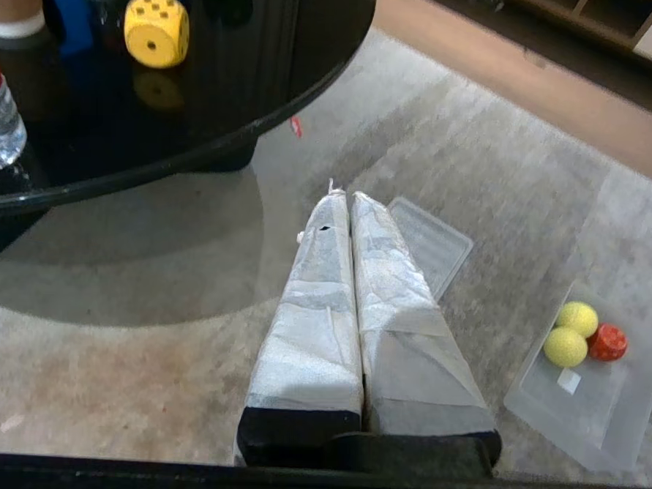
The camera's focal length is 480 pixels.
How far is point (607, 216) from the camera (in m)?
1.067
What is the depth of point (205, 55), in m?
0.485
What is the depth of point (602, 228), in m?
1.044
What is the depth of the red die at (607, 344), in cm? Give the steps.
True span ≈ 6.6 cm
Edges: (597, 360), (618, 328)
Span in pixels = √((618 - 597)² + (360 - 328)²) = 38 px
Distance from the camera = focal length × true span / span in pixels = 480 × 6.6 / 38 = 83.4 cm
